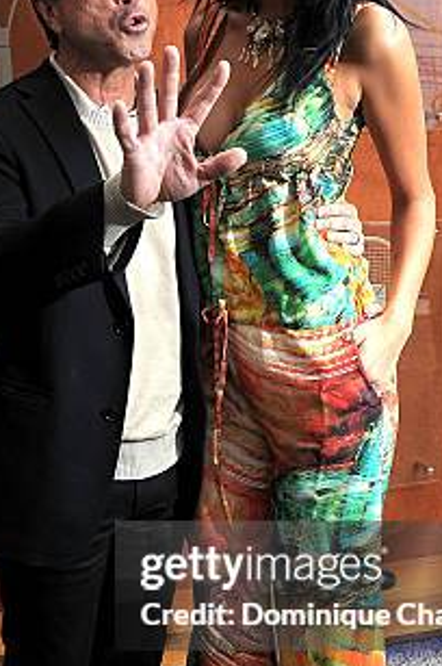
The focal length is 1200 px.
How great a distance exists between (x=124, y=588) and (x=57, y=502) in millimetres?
238

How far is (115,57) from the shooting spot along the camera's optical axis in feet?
6.06

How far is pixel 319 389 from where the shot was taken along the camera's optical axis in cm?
185

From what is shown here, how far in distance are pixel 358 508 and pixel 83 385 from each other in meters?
0.49

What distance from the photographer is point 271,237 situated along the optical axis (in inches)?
72.5

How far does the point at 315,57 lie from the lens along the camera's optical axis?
1.81 metres

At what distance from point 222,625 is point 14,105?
0.94 meters

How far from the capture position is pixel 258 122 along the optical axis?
1.82 metres

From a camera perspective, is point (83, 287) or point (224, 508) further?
point (224, 508)

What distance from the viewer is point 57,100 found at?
6.05 ft

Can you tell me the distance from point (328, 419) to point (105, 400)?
0.35 m

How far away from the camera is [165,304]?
6.27 ft

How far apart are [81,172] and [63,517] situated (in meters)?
0.52

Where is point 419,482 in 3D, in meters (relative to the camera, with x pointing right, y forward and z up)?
(0.53, 3.20, -0.40)

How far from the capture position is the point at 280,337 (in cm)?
186

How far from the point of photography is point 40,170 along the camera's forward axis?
5.85 feet

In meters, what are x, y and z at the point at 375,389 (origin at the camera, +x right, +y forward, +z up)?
(0.25, 1.91, -0.09)

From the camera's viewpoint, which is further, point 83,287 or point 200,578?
point 200,578

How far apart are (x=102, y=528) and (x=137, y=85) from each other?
76cm

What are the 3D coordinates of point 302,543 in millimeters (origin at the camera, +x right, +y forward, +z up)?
(131, 1927, -340)
